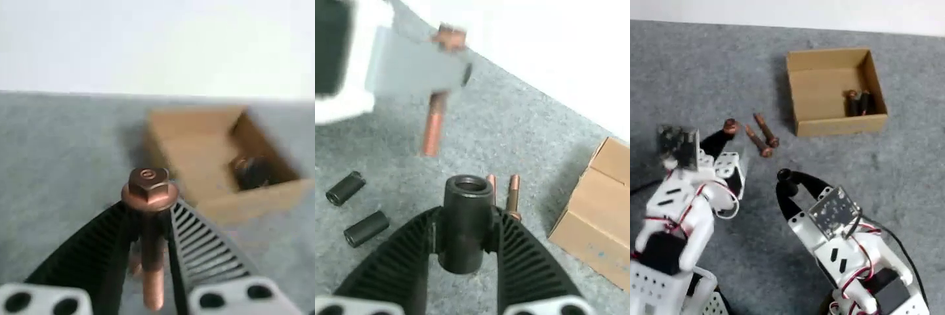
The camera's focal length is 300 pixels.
is the coppery hex-head bolt seen at 148,187 behind pixel 47,179 depth-wise
Answer:
No
is pixel 159,268 behind pixel 23,34 depth-wise
Answer:
No
is pixel 234,185 behind pixel 183,287 depth-wise
Answer:
Yes
